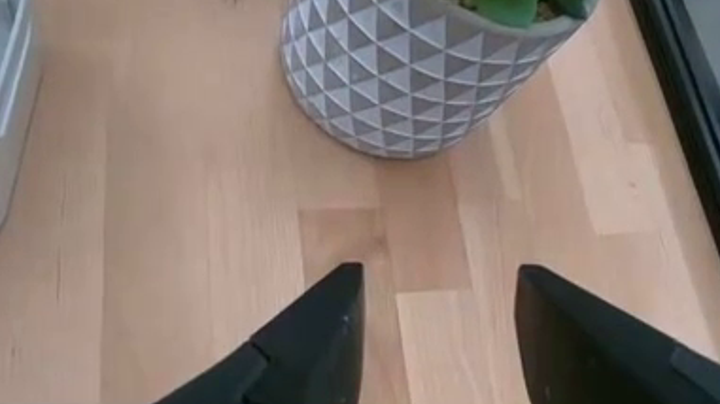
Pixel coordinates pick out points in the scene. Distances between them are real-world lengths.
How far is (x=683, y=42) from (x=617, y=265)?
0.198 metres

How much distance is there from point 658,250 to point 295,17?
0.271 m

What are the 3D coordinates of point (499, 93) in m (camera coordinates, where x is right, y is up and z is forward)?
(0.068, 0.052, 0.292)

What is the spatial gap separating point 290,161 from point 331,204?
0.107ft

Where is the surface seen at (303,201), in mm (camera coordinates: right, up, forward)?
(-29, 1, 325)

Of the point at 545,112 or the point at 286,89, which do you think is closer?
the point at 286,89

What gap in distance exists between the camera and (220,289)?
0.294m

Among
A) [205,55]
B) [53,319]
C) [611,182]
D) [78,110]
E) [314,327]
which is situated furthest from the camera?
[611,182]

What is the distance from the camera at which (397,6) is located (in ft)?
0.808

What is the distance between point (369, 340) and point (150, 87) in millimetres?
173

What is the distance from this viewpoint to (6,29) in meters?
0.306

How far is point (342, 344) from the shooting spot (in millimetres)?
79

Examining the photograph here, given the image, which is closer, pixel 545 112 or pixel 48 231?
pixel 48 231

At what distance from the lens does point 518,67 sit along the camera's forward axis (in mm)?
271

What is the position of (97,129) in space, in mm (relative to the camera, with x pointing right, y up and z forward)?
(-129, 36, 306)

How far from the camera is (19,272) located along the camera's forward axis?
27.0 centimetres

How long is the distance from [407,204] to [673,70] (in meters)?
0.252

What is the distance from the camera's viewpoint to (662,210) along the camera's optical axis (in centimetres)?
40.4

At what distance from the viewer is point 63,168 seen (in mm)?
293

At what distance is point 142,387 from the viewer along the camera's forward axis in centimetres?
26.7

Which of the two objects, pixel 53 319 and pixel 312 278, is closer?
pixel 53 319

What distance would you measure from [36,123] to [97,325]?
0.340 ft

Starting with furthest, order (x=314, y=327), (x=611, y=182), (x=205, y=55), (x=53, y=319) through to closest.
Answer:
(x=611, y=182) → (x=205, y=55) → (x=53, y=319) → (x=314, y=327)
